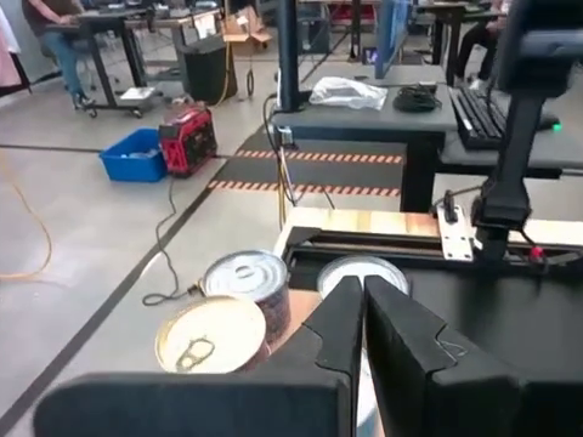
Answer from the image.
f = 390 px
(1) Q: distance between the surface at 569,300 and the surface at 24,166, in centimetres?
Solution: 373.1 centimetres
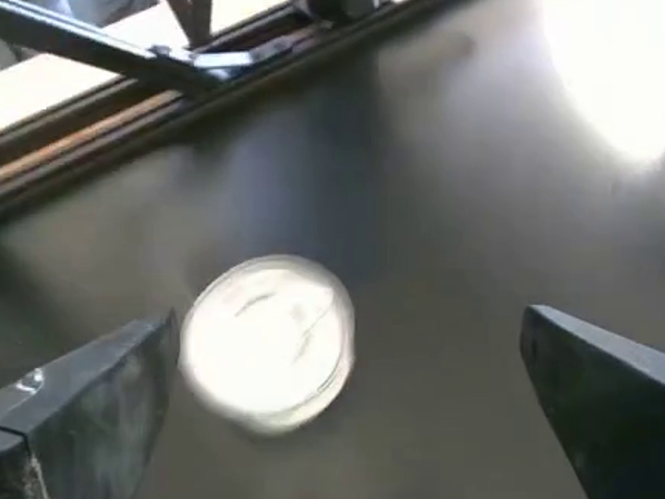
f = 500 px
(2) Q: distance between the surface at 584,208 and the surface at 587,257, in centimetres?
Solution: 3.7 centimetres
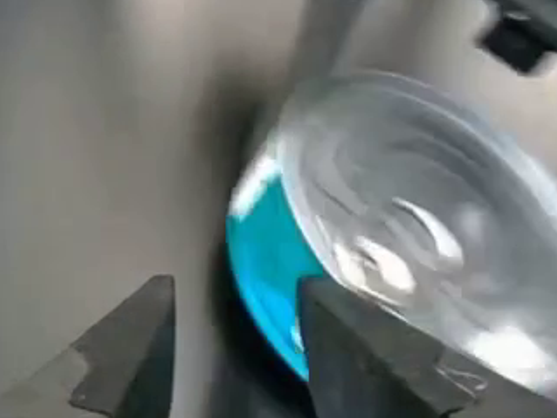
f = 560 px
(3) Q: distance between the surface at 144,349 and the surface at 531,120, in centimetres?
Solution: 24.3 centimetres
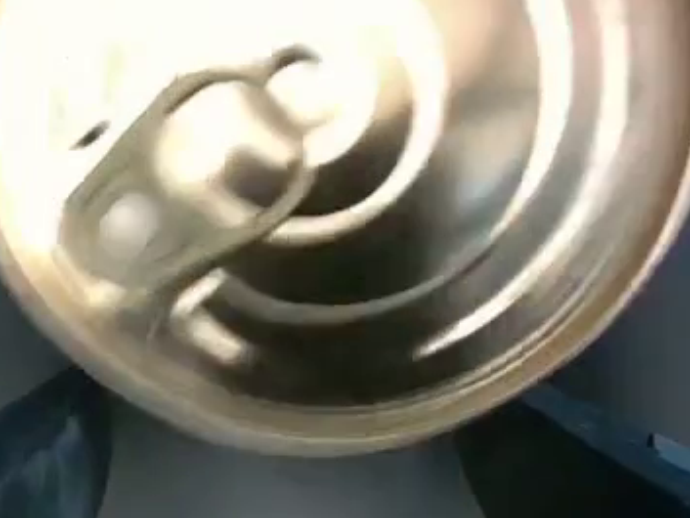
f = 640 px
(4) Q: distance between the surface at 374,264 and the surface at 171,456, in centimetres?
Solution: 7.1 centimetres
